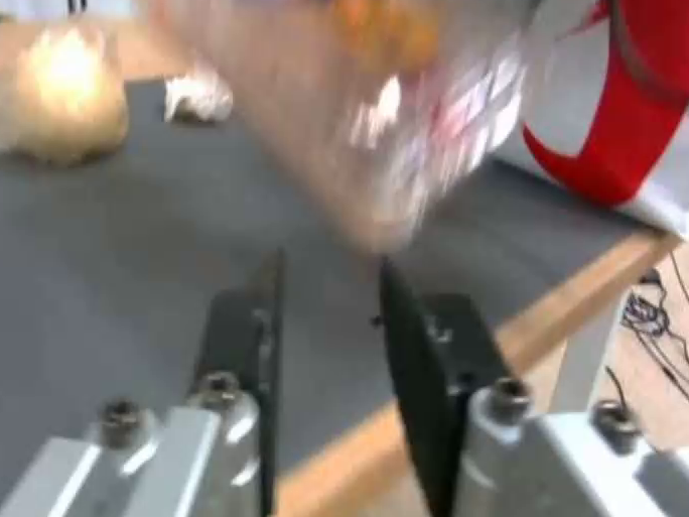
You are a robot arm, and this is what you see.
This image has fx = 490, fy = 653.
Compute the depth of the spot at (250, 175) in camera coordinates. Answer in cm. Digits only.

35.0

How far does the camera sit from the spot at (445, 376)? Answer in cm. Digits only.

9.3

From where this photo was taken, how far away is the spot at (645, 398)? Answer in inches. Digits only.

60.2

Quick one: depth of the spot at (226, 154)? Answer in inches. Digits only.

14.6

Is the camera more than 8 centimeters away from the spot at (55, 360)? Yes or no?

yes

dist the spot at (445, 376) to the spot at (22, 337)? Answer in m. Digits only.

0.186

